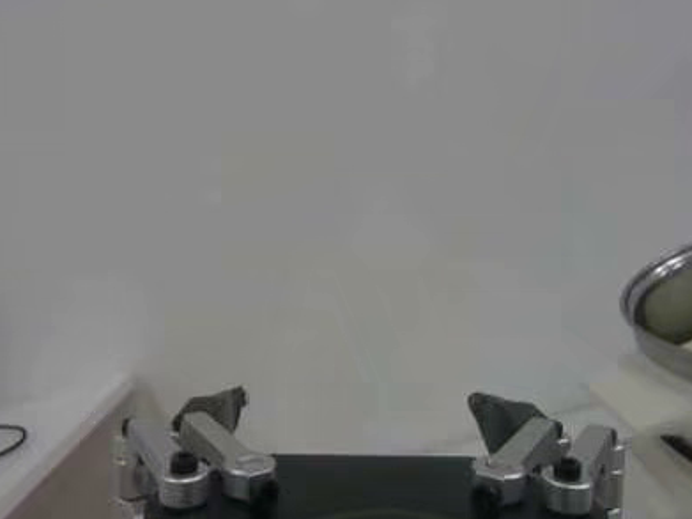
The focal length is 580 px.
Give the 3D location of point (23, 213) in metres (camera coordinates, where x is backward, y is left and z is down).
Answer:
(-0.711, 0.399, -0.057)

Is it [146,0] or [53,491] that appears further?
[53,491]

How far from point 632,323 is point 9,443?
1.932ft

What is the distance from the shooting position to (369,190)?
0.678 metres

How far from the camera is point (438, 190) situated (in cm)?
67.3

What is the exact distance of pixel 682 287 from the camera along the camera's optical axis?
17.91 inches

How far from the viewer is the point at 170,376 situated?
2.394ft

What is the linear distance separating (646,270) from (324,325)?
1.217 ft

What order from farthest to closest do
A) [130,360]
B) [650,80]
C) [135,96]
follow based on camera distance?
[130,360] → [135,96] → [650,80]

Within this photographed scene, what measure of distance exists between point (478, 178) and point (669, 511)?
409mm

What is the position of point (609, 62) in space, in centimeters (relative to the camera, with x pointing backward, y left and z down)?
(-63.4, -28.7, -21.4)

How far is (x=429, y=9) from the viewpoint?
2.103ft

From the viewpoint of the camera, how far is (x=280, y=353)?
0.716 metres

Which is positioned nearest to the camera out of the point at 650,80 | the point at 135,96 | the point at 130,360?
the point at 650,80

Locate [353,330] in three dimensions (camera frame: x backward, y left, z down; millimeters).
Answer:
(-706, -8, 85)

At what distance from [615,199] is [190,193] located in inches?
19.33

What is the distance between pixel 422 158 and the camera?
66.8 centimetres

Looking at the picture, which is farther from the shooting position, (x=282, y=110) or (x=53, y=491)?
(x=53, y=491)

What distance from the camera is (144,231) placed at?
70.4 centimetres

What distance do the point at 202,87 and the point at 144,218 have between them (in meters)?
0.172

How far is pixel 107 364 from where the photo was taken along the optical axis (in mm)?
733

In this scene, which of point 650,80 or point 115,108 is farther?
point 115,108

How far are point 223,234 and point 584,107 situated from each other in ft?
1.433
